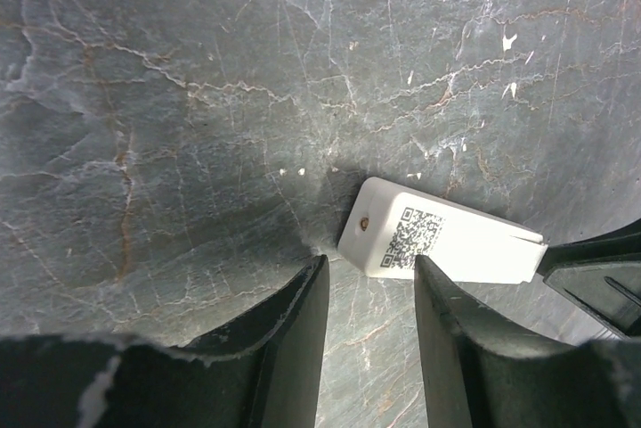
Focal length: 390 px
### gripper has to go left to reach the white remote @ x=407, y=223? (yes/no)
no

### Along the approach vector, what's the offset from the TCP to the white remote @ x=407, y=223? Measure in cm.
~1.0 centimeters

